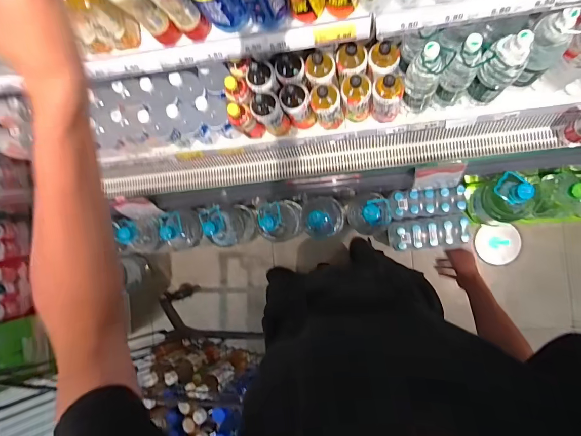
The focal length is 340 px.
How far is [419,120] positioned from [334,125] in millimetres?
272

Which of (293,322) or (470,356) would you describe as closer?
(470,356)

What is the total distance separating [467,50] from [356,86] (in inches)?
10.80

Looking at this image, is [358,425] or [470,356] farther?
[358,425]

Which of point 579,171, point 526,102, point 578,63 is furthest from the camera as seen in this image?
point 579,171

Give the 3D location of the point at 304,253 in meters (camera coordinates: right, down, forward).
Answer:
(0.070, 0.163, 1.549)

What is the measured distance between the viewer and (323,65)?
930 mm

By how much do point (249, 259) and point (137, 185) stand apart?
22.99 inches

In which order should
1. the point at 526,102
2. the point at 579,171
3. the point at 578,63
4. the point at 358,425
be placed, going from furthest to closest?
the point at 579,171 → the point at 526,102 → the point at 578,63 → the point at 358,425

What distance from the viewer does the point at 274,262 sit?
5.305ft

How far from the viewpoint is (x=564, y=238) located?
1.250m

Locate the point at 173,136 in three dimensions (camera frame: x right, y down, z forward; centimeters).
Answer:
(-36.3, -25.9, 111.5)

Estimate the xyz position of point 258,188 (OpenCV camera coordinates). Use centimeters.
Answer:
(-14.1, -13.5, 159.0)

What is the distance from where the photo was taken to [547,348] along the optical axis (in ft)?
1.222

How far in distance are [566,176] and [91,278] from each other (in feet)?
4.823

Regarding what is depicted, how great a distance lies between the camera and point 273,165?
48.62 inches

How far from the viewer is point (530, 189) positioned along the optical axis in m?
0.960

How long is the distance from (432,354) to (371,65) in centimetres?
76.1

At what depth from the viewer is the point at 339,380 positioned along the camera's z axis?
52.7cm

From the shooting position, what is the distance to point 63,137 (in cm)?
27.4

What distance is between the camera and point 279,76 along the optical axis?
3.199 feet

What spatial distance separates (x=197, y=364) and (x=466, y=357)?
2.716 ft

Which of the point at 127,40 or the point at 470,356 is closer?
the point at 470,356
